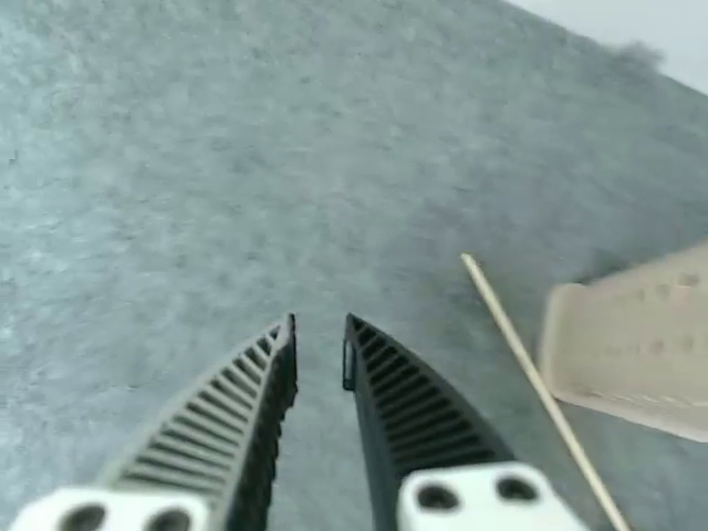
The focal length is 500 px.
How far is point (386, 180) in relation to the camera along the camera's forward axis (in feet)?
1.064

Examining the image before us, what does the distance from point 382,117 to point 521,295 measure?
0.493 feet

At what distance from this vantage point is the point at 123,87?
12.69 inches

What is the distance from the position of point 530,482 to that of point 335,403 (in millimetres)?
219

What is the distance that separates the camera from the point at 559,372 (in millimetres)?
295

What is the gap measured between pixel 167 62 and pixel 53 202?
0.117 m

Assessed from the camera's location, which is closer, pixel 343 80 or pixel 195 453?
pixel 195 453

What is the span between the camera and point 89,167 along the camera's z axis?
304 mm

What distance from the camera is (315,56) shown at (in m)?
0.345

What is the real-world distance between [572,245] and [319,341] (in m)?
0.181

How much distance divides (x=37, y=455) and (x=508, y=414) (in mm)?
266

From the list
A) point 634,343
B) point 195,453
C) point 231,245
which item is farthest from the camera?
point 231,245

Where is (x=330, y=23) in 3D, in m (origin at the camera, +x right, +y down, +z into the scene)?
(-0.017, -0.172, 0.353)

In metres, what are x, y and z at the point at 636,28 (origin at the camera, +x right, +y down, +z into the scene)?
(0.200, -0.170, 0.354)

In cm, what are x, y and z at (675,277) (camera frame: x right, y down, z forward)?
(13.4, 0.4, 20.9)

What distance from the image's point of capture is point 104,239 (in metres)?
0.293

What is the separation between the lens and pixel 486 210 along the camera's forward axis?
33.1 centimetres

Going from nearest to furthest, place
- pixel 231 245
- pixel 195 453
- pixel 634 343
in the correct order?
pixel 195 453 < pixel 634 343 < pixel 231 245

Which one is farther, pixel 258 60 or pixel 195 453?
pixel 258 60

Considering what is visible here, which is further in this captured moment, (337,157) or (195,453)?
(337,157)

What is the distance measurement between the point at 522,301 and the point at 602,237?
74 mm

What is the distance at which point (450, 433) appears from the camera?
0.091 metres

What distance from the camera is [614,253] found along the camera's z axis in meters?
0.333
